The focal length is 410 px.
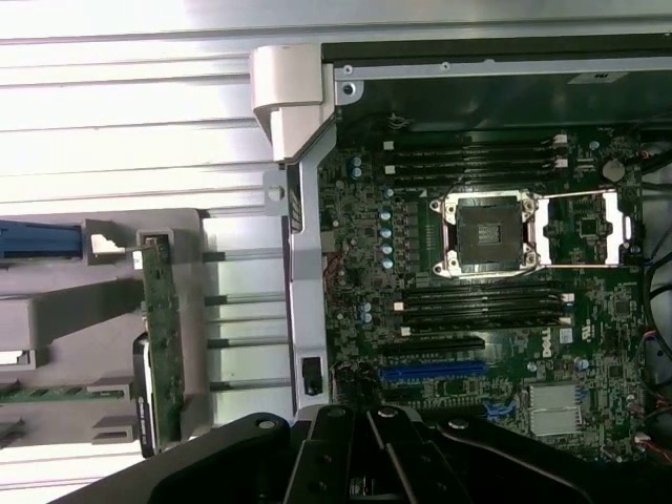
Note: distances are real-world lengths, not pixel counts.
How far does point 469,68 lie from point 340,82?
0.218 ft

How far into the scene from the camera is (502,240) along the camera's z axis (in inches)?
14.21

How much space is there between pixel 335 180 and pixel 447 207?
0.327 feet

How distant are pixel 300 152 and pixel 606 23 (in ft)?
1.121

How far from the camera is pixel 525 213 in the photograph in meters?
0.359

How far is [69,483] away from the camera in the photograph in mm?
379

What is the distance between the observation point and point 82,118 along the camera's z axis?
36.8 centimetres

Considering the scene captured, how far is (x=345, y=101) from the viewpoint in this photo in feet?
0.691

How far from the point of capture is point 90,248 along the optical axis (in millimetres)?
329

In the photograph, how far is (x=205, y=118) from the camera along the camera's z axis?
369 millimetres

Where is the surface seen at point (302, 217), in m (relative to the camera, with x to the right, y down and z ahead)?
(-0.017, -0.021, 0.224)

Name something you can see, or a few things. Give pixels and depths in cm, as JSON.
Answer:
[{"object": "gpu", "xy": [163, 336], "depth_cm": 31.6}, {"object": "motherboard", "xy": [494, 314], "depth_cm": 36.3}]

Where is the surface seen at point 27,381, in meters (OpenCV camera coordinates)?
(-0.275, 0.112, 0.365)

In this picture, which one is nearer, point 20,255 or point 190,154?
point 20,255

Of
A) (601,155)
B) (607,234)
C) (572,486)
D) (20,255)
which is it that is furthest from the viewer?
(601,155)

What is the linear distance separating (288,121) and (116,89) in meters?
0.247

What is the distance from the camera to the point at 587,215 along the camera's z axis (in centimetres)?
36.4

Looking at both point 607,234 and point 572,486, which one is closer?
point 572,486
